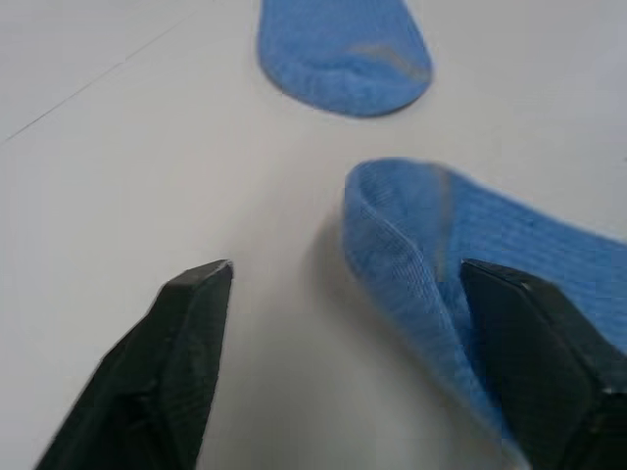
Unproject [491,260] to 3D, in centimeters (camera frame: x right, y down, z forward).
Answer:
(5.3, 0.8, 11.5)

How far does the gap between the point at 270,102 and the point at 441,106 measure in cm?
7.6

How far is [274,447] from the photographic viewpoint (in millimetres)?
86

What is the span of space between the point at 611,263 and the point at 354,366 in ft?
0.280

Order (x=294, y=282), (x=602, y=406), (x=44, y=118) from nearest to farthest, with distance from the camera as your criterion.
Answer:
(x=602, y=406)
(x=294, y=282)
(x=44, y=118)

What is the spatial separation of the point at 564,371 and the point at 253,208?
101 mm

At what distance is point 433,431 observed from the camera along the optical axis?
0.091m

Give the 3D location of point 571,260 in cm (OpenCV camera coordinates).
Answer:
(7.9, 0.8, 11.7)

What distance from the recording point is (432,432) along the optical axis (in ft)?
0.298

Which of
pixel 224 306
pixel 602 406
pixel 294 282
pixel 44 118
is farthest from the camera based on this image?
pixel 44 118

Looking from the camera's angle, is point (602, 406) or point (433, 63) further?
point (433, 63)

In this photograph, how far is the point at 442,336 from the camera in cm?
8.3

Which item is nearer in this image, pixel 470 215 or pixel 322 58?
pixel 470 215

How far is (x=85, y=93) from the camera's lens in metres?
0.181

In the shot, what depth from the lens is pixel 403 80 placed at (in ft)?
0.590

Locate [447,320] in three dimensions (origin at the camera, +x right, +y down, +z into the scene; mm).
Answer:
(30, 19, 84)

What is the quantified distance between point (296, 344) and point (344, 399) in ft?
0.061

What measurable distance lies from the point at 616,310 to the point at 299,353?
0.300 feet

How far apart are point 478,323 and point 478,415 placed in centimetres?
2.2

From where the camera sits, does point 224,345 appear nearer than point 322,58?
Yes

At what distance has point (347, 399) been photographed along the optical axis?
9.6 cm

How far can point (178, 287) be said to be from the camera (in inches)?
2.94

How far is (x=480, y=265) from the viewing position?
8.9 cm
